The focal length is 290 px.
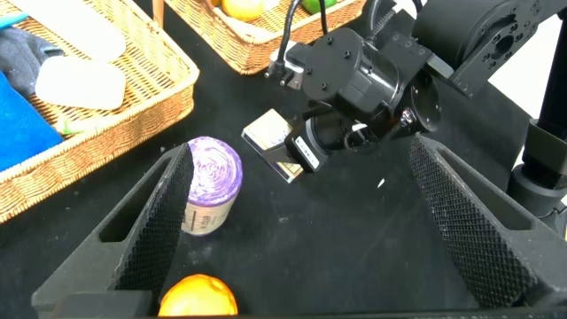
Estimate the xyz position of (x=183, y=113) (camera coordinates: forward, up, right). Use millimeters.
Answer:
(380, 59, -125)

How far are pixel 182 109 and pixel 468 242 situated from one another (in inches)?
13.59

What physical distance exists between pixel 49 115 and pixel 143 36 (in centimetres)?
14.9

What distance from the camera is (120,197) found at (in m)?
0.312

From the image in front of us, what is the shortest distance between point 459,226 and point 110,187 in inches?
13.08

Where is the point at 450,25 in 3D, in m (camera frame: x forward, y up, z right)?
(0.222, 0.104, 0.135)

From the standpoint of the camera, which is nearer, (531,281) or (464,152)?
(531,281)

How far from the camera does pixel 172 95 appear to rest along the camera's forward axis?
1.067 ft

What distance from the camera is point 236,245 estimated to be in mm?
327

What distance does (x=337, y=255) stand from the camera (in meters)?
0.361

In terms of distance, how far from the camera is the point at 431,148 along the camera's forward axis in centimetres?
10.5

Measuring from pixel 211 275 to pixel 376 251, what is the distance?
21.8 centimetres

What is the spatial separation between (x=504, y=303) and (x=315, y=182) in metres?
0.331

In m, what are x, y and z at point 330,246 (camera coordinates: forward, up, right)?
(0.364, -0.112, 0.066)

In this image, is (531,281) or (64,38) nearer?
(531,281)

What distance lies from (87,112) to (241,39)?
0.728 feet

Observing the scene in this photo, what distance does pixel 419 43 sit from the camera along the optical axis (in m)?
0.240

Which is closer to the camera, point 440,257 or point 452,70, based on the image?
point 452,70

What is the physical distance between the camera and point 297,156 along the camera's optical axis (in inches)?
12.54

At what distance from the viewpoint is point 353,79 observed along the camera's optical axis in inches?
8.32

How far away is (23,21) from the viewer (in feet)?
1.224

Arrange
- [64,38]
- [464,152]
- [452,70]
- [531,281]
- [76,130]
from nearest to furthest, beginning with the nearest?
1. [531,281]
2. [452,70]
3. [76,130]
4. [64,38]
5. [464,152]

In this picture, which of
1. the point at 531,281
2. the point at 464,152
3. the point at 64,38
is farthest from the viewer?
the point at 464,152
